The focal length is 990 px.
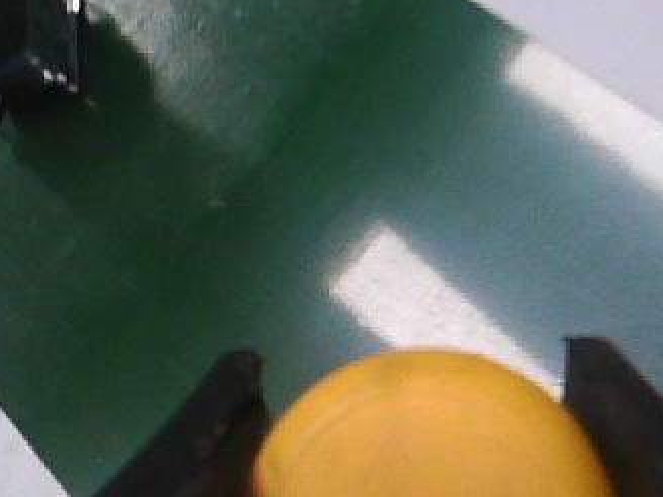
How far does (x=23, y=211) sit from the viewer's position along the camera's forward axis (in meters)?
0.254

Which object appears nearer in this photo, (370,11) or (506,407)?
(506,407)

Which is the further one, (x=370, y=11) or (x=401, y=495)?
(x=370, y=11)

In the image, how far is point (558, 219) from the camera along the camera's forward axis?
20.8 cm

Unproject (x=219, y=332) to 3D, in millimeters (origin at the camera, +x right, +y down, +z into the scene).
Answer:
(-25, 18, 227)

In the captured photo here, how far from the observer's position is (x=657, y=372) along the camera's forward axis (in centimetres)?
19.3

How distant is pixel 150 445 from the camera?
0.314 feet

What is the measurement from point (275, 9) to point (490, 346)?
0.336 ft

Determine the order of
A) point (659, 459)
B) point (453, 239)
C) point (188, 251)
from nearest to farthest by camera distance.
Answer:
point (659, 459) → point (453, 239) → point (188, 251)

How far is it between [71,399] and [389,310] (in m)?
0.076

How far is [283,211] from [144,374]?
0.047 meters

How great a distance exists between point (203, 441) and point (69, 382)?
0.150 metres

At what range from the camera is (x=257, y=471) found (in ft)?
0.317

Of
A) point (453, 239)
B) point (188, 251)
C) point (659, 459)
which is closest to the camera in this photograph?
point (659, 459)

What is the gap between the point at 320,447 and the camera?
0.094 metres

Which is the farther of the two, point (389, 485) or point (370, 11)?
point (370, 11)

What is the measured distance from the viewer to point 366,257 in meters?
0.221

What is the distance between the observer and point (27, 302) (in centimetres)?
24.6

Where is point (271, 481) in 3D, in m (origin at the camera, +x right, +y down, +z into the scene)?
(-0.005, 0.021, 0.094)

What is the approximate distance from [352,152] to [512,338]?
2.27 inches

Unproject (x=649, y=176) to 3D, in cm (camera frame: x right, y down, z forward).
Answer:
(6.7, -1.5, 20.4)

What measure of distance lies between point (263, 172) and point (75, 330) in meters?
0.056

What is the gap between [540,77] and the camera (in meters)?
0.219
